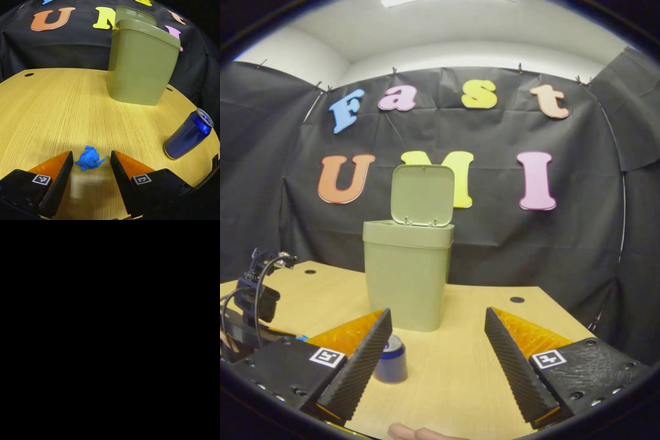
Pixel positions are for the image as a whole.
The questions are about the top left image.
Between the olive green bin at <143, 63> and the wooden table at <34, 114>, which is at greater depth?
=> The olive green bin.
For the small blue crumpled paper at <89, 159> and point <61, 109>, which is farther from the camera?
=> Point <61, 109>.
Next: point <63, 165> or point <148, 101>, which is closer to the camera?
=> Point <63, 165>.
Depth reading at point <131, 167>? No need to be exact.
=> About 10 cm.
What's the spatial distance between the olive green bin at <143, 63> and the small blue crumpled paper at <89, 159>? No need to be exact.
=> About 25 cm.
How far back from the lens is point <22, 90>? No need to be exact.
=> About 24 cm.
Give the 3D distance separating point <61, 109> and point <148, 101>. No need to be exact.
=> About 25 cm.
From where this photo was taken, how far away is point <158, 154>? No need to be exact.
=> About 16 cm.
